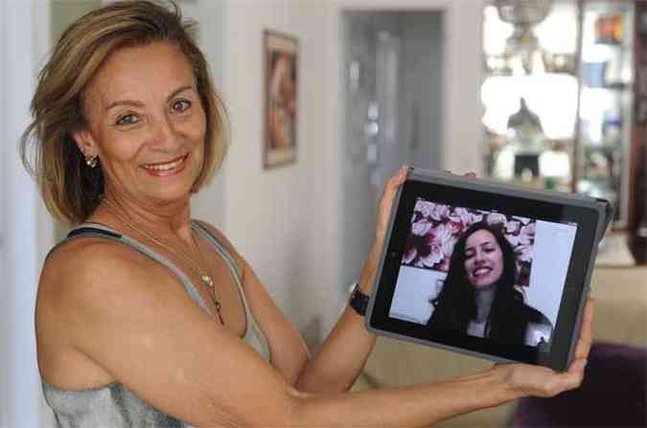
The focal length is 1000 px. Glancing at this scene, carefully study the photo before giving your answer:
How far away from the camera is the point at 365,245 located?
802 cm

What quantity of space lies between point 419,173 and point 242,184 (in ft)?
10.8

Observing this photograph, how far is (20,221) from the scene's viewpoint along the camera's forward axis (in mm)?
3004

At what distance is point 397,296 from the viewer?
1306 millimetres

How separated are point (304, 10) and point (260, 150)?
4.35 feet

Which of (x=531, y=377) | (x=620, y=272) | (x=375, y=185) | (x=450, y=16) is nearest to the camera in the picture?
(x=531, y=377)

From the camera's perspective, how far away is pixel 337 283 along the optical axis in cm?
662

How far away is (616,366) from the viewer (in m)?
2.65

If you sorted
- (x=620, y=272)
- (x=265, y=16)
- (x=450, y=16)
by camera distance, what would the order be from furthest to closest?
(x=450, y=16)
(x=265, y=16)
(x=620, y=272)

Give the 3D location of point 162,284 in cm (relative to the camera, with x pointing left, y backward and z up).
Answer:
(20, -122, -9)

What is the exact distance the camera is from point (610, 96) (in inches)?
289

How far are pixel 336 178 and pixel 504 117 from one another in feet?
4.54

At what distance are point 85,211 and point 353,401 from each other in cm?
52

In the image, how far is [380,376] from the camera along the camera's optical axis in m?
2.99

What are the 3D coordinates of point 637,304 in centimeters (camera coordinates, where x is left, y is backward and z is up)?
(-106, -335, -30)

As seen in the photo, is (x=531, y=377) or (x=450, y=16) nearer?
(x=531, y=377)

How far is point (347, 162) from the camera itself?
271 inches

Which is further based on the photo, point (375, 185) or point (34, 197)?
point (375, 185)

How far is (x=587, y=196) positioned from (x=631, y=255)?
6362 mm

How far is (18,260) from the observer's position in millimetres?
3018

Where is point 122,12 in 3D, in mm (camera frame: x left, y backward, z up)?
(263, -1301, 263)

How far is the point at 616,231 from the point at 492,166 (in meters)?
1.18

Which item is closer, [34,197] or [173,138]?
[173,138]
